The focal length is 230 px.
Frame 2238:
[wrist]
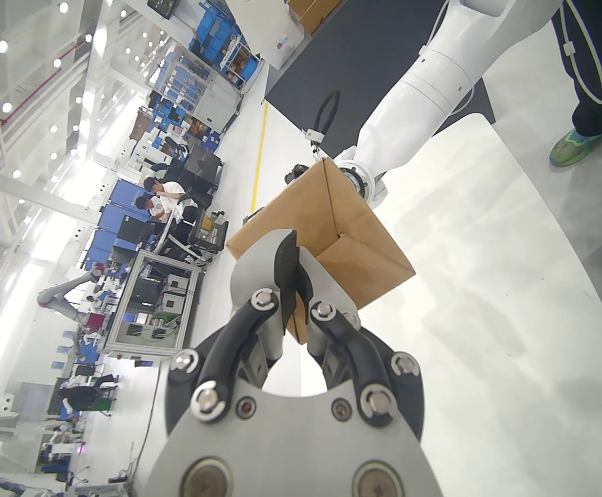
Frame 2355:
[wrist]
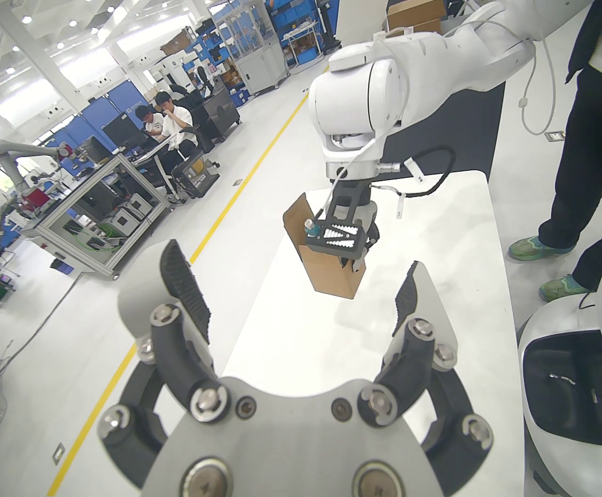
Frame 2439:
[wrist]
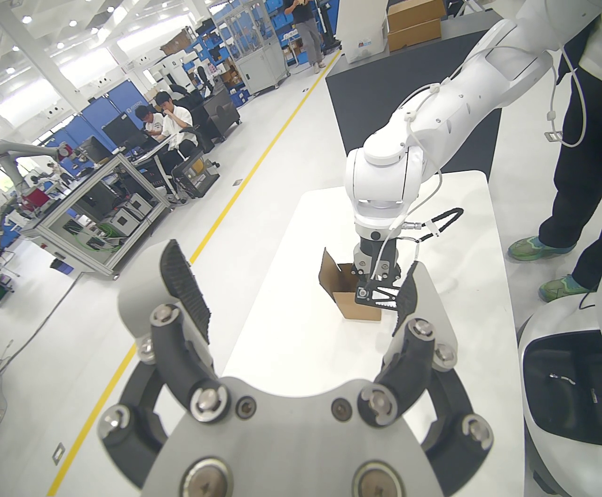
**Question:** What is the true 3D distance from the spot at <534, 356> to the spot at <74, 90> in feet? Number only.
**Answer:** 27.0

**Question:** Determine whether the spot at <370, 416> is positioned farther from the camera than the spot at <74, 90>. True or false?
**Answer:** false

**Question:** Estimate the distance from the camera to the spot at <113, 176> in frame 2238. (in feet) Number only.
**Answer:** 20.3

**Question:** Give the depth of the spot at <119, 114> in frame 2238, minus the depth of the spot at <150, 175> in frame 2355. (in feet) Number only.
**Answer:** 10.2

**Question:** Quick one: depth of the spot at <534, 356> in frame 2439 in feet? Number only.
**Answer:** 2.1

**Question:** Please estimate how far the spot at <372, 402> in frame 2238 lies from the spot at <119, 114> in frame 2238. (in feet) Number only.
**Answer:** 29.3

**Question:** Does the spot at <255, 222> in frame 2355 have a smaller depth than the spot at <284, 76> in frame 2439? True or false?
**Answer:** true

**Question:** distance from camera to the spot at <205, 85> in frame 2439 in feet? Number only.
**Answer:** 14.0

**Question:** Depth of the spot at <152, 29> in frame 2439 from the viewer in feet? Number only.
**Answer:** 18.2

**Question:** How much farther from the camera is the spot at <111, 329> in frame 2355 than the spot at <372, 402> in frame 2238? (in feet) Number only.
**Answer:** 6.6

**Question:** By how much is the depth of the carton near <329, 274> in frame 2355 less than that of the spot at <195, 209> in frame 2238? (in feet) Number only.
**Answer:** 9.7

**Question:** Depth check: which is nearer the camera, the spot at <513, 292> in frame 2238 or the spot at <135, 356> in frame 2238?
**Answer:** spot at <513, 292> in frame 2238

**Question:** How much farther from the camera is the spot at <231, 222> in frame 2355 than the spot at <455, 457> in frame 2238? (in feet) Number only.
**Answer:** 6.6

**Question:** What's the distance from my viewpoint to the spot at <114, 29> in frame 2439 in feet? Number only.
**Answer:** 16.7

